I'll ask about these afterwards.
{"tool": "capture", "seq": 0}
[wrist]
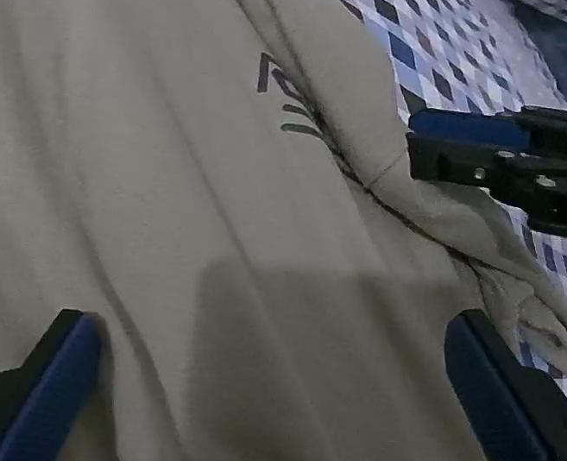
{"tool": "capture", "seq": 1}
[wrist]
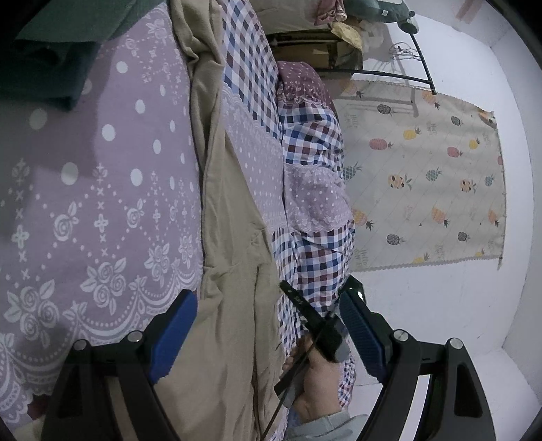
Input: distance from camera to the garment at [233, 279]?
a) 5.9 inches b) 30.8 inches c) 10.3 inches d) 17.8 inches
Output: c)
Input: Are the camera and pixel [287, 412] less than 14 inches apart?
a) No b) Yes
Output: a)
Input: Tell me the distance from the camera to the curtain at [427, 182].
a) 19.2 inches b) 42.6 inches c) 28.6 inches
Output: b)
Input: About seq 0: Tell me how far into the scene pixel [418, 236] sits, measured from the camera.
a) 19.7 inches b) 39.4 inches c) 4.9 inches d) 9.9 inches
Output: d)
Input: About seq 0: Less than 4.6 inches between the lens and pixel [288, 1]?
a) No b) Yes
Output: a)
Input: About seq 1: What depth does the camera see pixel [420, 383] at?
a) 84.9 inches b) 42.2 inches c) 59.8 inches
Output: b)
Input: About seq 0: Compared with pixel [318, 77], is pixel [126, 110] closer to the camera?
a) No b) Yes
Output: b)
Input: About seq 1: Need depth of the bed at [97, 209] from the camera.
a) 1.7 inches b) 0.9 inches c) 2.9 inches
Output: c)
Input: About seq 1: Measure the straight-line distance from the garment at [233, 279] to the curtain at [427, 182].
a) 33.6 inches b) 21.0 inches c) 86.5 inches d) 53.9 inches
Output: d)
